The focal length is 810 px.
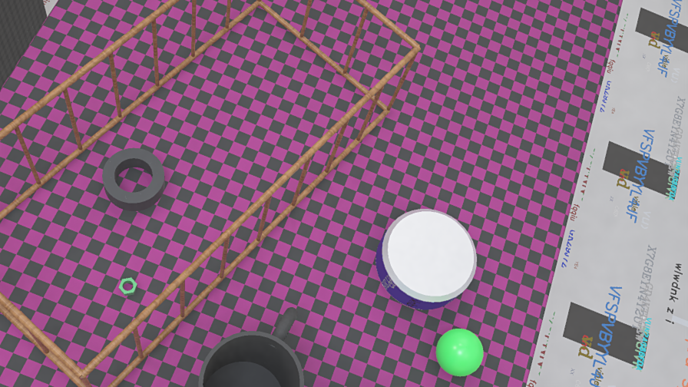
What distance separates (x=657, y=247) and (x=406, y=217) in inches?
39.02

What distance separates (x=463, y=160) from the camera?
78.2 cm

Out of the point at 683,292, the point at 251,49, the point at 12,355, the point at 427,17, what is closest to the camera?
the point at 12,355

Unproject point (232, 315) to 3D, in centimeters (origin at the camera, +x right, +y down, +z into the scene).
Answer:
(-9.4, 10.3, 68.4)

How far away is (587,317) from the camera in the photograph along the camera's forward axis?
1455 mm

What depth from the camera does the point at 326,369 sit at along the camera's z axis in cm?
68.1

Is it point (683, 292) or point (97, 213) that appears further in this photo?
point (683, 292)

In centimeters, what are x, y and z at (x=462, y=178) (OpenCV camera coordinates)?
(11.3, -1.4, 77.4)

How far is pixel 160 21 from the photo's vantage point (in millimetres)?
780

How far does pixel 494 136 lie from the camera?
2.622 feet

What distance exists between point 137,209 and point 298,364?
0.720ft

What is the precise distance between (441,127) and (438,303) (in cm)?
18.7

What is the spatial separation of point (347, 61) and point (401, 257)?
0.200 m

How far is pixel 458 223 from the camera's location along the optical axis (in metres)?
0.718

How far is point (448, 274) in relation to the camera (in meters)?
0.696

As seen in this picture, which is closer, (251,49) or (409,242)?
(409,242)

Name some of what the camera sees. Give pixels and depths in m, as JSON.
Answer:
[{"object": "can", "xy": [425, 259], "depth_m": 0.698}, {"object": "nut", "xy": [125, 282], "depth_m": 0.674}, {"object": "mug", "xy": [254, 359], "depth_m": 0.656}]

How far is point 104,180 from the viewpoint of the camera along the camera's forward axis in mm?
689
